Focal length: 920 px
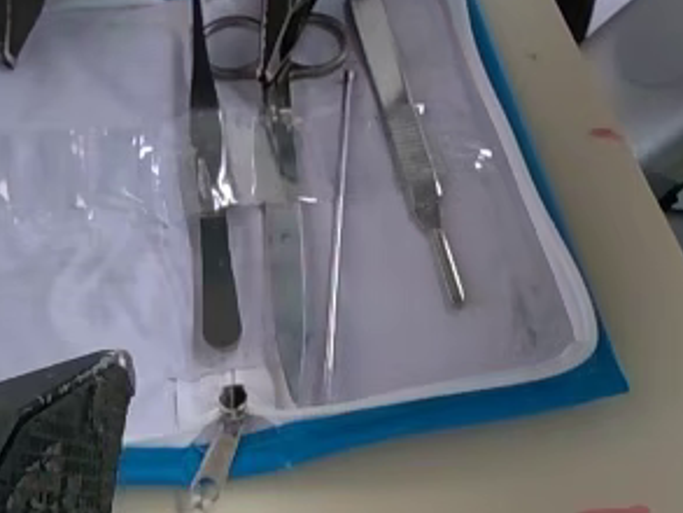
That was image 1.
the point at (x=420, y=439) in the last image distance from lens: 21 cm
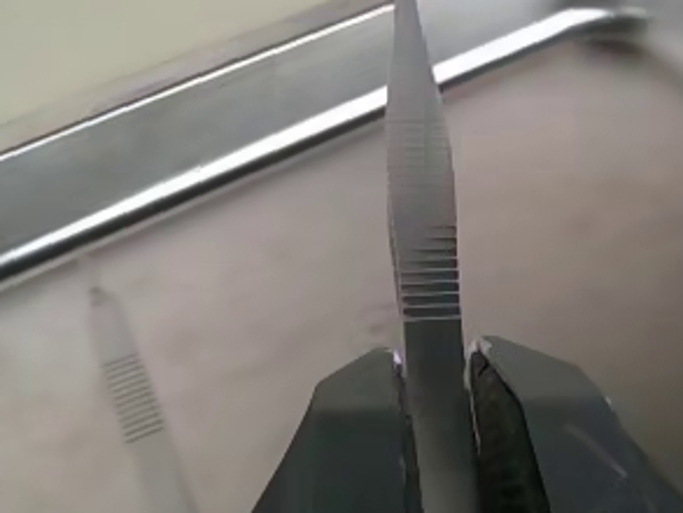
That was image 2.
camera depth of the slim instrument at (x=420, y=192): 10 cm
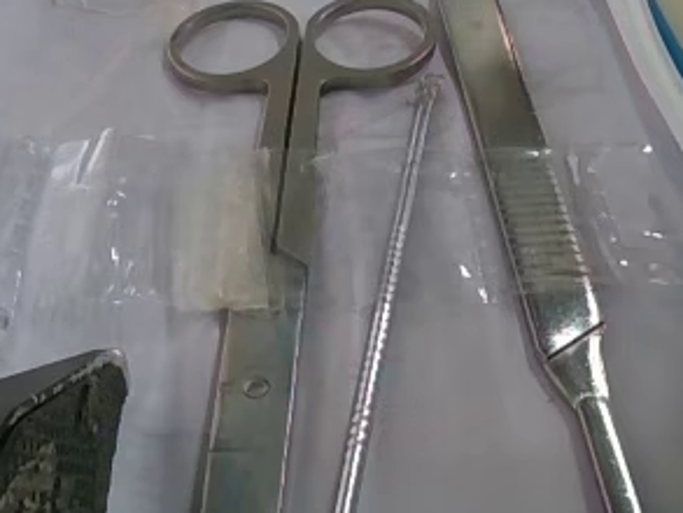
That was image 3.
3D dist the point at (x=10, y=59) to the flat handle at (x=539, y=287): 10 cm
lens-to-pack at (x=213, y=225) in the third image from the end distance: 24 cm
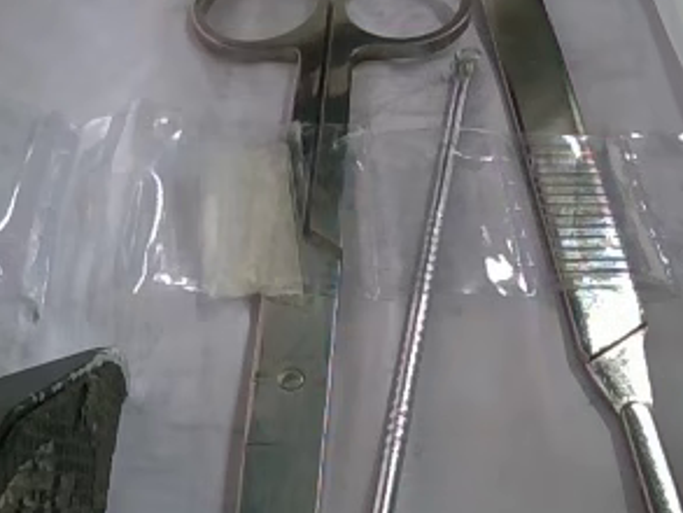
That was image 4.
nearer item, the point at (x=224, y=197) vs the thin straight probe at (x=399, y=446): The thin straight probe at (x=399, y=446)
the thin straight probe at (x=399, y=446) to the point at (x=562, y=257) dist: 3 cm
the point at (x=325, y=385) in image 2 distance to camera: 9 cm
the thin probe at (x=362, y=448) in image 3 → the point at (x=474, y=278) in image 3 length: 3 cm
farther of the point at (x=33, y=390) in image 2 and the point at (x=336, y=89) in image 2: The point at (x=336, y=89) in image 2
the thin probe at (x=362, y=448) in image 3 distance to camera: 10 cm
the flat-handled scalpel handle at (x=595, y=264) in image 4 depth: 12 cm
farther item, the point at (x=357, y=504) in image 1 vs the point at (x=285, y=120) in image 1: The point at (x=285, y=120) in image 1
